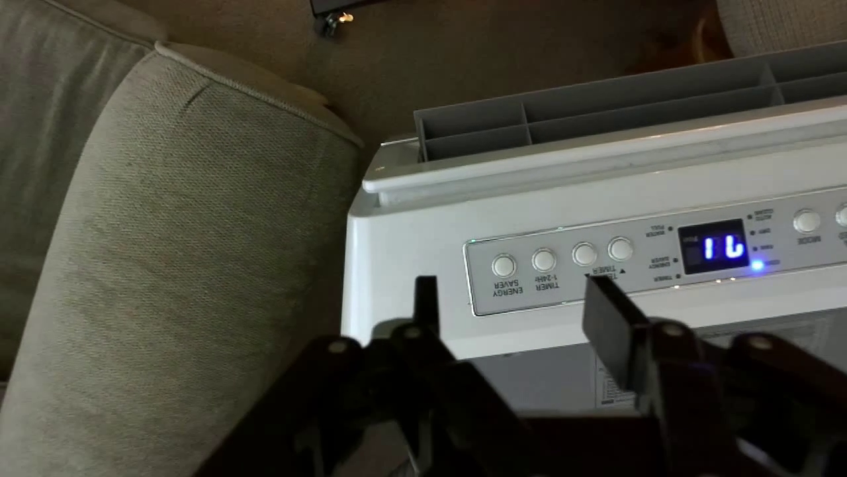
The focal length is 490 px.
> Does the width of the display exceed 20 mm?
Options: Yes | No
Yes
> What depth would a depth sensor at the camera report for the display?
Options: 301 mm | 179 mm
301 mm
